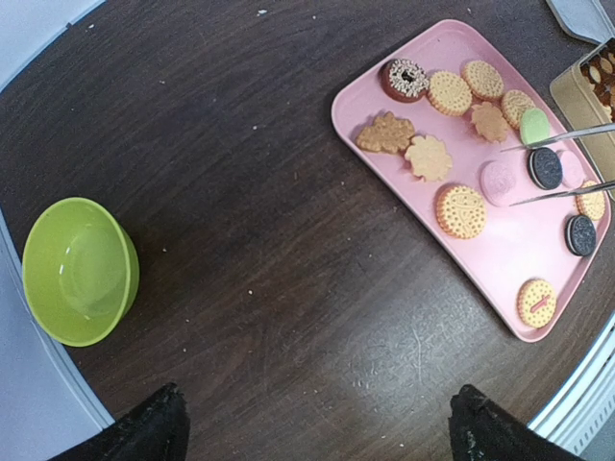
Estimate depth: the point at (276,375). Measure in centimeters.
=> Maybe 25.1 centimeters.
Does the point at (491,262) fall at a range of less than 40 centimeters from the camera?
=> Yes
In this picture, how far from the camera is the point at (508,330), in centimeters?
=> 26.9 centimeters or so.
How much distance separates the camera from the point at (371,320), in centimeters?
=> The depth is 26.1 centimeters.
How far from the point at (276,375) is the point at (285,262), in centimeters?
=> 9.4 centimeters
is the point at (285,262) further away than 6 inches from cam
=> Yes
